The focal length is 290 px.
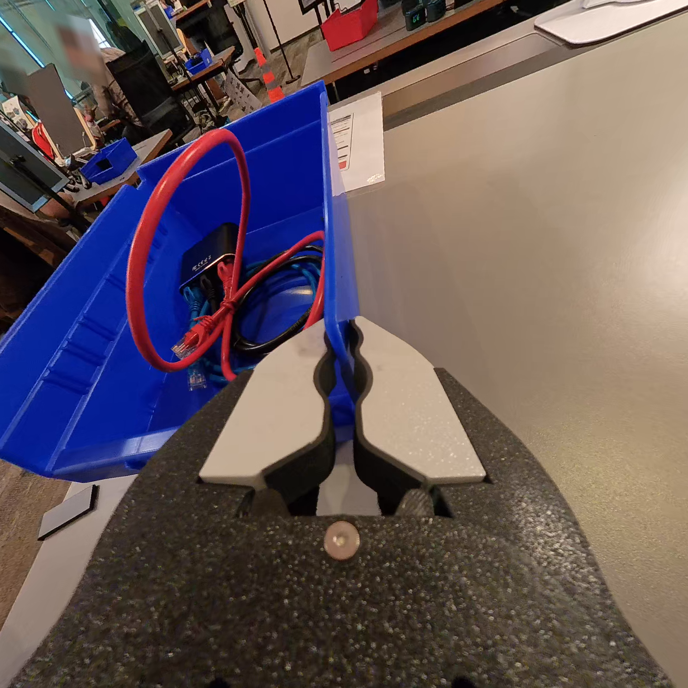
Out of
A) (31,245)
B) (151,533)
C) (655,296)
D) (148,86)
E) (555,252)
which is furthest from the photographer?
(148,86)

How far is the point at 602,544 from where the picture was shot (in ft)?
0.391

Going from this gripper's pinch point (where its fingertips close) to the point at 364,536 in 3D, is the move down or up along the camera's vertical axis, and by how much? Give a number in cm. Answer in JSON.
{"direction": "down", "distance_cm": 4.4}

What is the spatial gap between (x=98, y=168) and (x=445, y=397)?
8.435 ft

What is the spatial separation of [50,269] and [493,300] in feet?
7.020

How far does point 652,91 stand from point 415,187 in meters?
0.216

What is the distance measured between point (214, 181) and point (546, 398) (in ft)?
1.165

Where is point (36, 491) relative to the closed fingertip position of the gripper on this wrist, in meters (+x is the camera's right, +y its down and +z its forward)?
(-1.473, 0.716, 1.239)

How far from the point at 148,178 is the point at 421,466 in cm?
38.5

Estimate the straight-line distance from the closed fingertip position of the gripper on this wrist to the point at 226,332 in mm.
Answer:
131

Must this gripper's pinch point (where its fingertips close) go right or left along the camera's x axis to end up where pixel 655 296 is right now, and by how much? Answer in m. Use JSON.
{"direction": "right", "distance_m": 0.178}

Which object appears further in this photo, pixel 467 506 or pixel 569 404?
pixel 569 404

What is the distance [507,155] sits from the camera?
0.278m

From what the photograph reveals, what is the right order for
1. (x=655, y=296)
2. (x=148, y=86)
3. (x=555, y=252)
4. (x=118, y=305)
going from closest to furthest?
(x=655, y=296) < (x=555, y=252) < (x=118, y=305) < (x=148, y=86)

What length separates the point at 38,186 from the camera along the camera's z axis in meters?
1.281

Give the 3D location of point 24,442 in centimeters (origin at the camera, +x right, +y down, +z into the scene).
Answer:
(-18.7, 5.7, 16.9)

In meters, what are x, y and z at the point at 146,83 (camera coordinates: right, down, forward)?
(-1.807, -2.376, 2.635)

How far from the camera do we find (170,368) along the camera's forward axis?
0.566 feet

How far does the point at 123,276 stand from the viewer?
9.86 inches

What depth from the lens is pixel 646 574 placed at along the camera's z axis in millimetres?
111

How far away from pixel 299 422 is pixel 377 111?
52.4 cm

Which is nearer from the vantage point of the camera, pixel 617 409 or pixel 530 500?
pixel 530 500

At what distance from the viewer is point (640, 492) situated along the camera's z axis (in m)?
0.124

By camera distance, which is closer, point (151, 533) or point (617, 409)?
point (151, 533)

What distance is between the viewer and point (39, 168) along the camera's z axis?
1297 mm

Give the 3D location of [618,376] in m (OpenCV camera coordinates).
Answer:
(0.142, 0.017, 0.149)

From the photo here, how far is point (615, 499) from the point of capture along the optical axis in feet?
0.411
